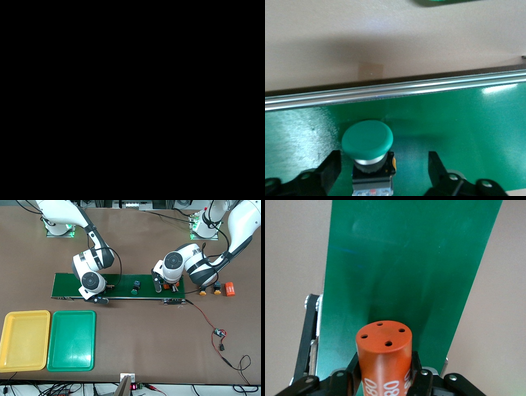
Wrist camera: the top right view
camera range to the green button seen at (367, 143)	12.5 cm
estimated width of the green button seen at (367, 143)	4.2 cm
